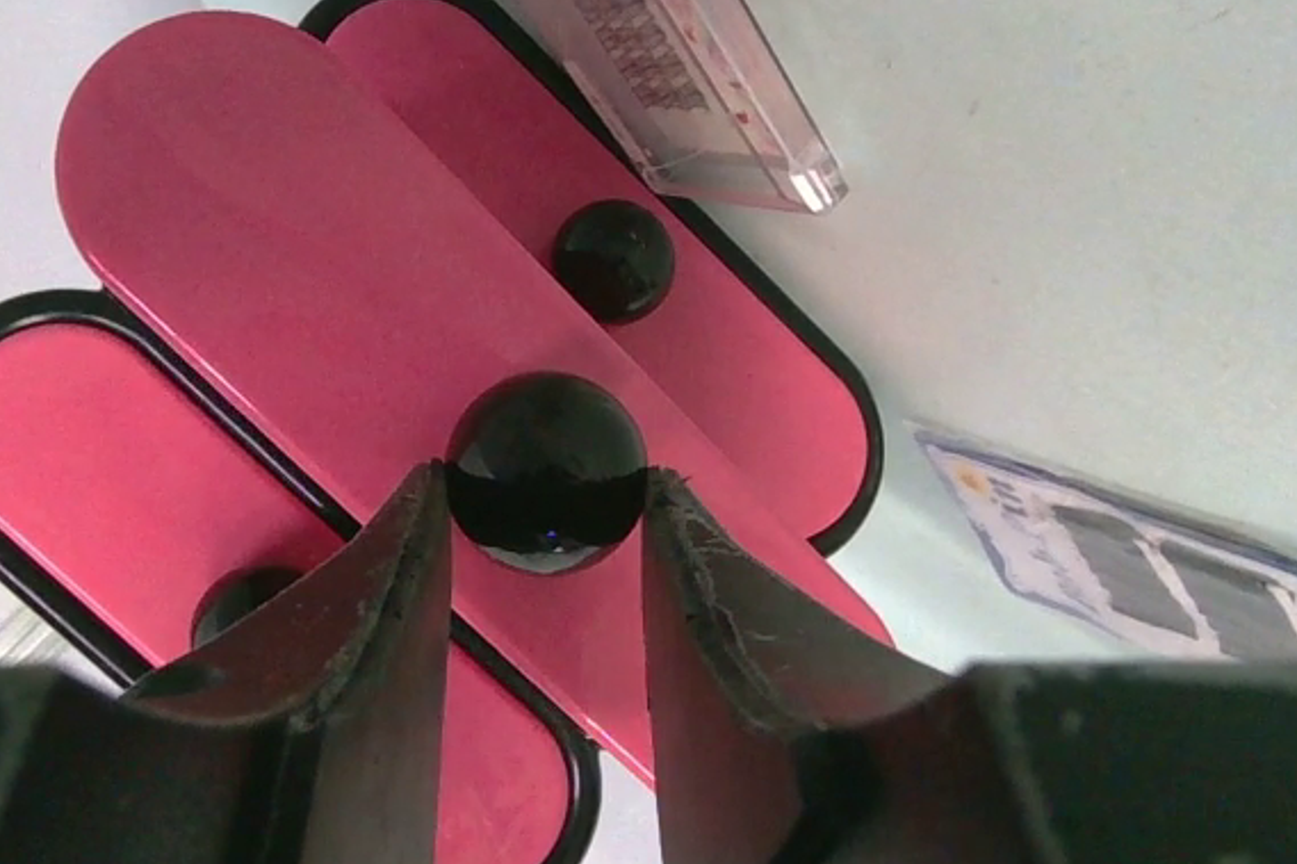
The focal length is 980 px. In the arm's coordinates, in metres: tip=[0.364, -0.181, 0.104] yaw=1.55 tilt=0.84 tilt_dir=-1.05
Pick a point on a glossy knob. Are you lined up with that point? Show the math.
Glossy knob: at (614, 263)
Going straight down, the gripper lands at: (612, 416)
Error right in the image: about -0.035 m
Error up in the image: about -0.074 m (measured parallel to the ground, though from here the point appears above the landing spot)
Image right, in the arm's axes = (cos(yaw), sin(yaw)) = (cos(1.55), sin(1.55)) = (0.021, 1.000)
Image up, in the arm's axes = (-sin(yaw), cos(yaw)) = (-1.000, 0.021)
Move = error right * image right + error up * image up = -0.035 * (0.021, 1.000) + (-0.074) * (-1.000, 0.021) = (0.073, -0.037) m
Target = tip + move = (0.364, -0.181) + (0.073, -0.037) = (0.437, -0.218) m
Length of the move = sqrt(0.073^2 + (-0.037)^2) = 0.082 m
Lined up (within 0.02 m)? 0.082 >= 0.02, so no
